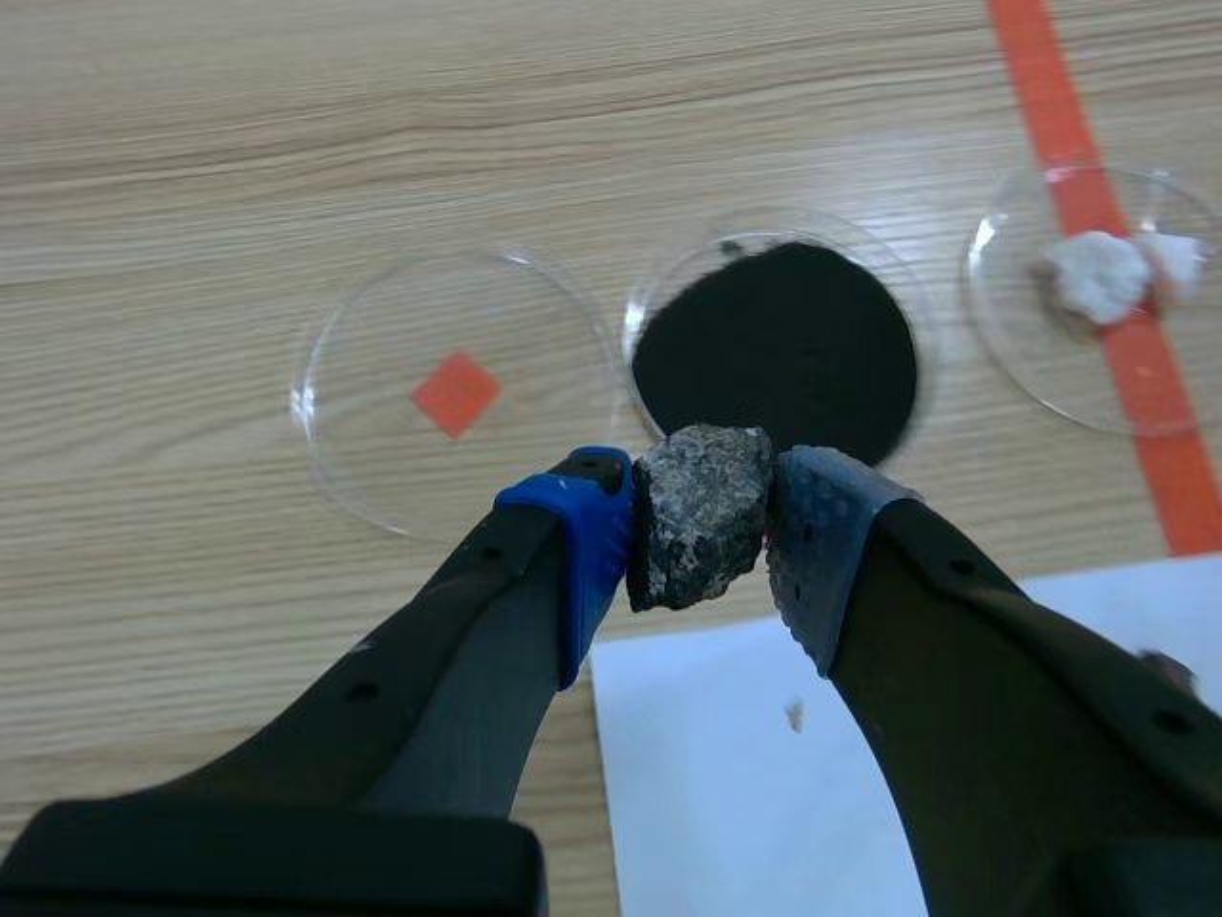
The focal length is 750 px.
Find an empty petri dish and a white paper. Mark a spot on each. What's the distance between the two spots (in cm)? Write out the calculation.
Empty petri dish: at (461, 392), depth ~ 21.5 cm
White paper: at (764, 767), depth ~ 18.8 cm
Difference in the image plane ~ 12.7 cm
Depth difference = 21.5 - 18.8 = 2.7 cm
Straight-line distance = sqrt(difference in the image plane**2 + depth difference**2) = sqrt(12.7**2 + 2.7**2) = 13.0 cm
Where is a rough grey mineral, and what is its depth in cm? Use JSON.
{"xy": [705, 493], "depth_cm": 13.1}
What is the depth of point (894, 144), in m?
0.241
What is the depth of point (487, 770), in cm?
9.5
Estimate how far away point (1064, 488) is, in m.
0.210
